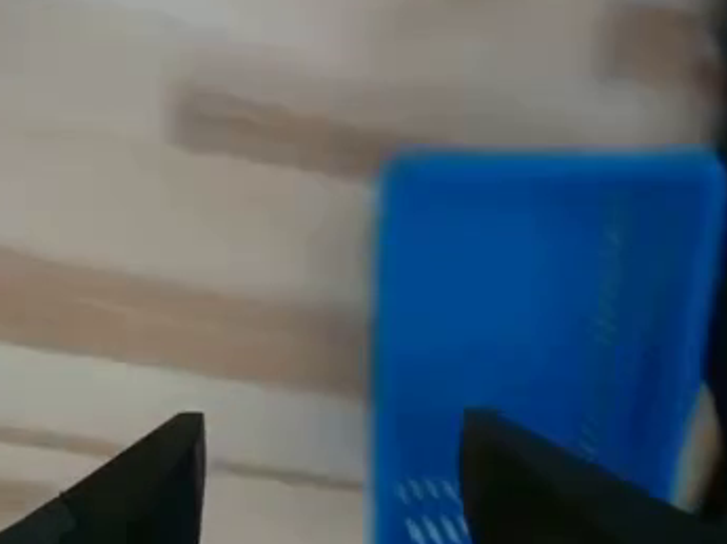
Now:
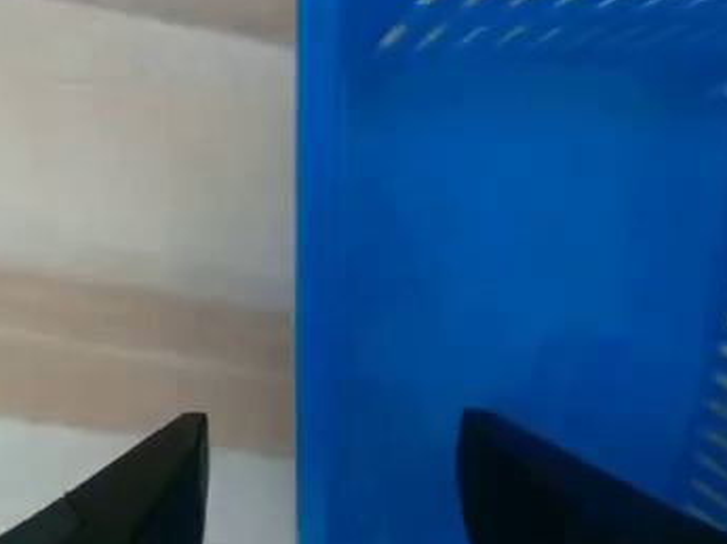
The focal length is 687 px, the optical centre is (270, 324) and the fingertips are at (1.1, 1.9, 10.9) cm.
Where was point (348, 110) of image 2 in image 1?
[413, 233]
